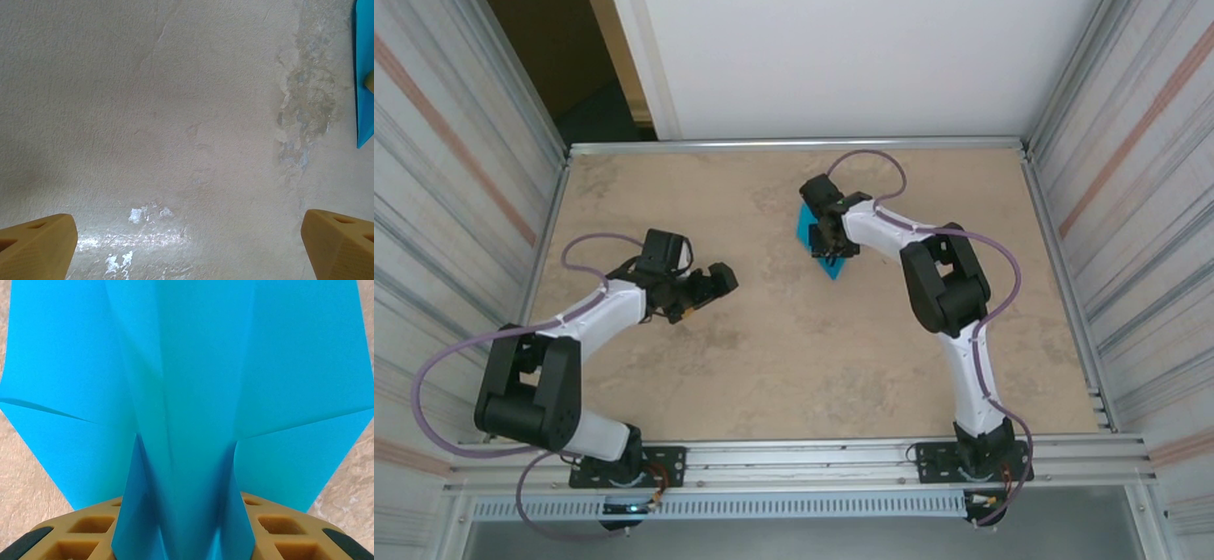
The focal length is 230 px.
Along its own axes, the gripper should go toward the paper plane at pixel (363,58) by 177 millimetres right and 45 millimetres up.
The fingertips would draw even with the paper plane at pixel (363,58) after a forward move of 170 millimetres.
